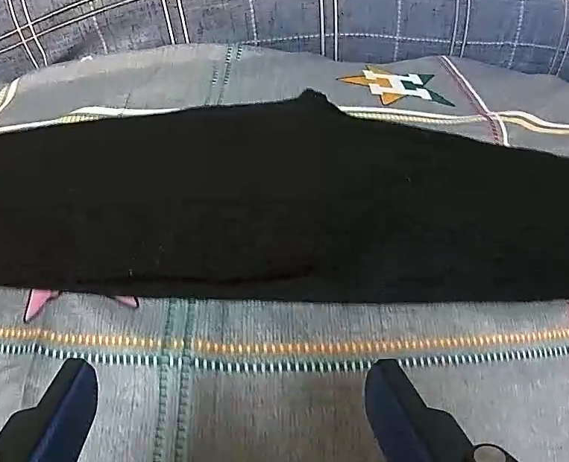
### Is the spot at (26, 180) more remote from the camera than the spot at (515, 407)?
yes

### Is the spot at (461, 144) more remote from the camera than the spot at (106, 42)?
no

### Could you tell me how far apart the spot at (26, 180) and the spot at (106, 42) really are? (Unit: inches) Just the number.
9

### How far off is the spot at (29, 311) from whoever took this picture? (Unit: inches) Just the number.
9

### How far back from the lens is the spot at (368, 304)? (Unit: inches) Just the number.
10

### How far is the spot at (29, 311) from the spot at (368, 304)? (Unit: inches) Just the number.
7

